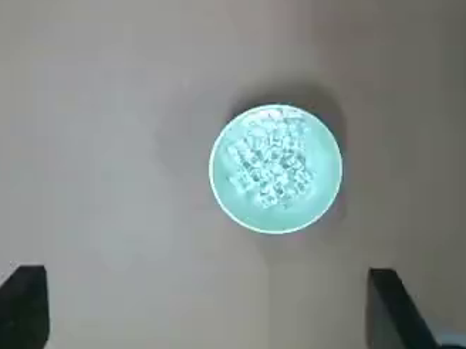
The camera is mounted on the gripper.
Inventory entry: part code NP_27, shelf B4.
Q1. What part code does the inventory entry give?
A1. The part code is NP_27.

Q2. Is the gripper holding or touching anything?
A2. No, the gripper's fingers are open and not touching anything.

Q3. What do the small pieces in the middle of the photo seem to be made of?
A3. They look like clear plastic, glass or ice.

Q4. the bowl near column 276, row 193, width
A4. Approximately 13.8 cm.

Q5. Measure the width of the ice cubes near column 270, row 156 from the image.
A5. Around 8.1 cm across.

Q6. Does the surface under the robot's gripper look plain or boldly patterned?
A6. Plain, with no bold pattern

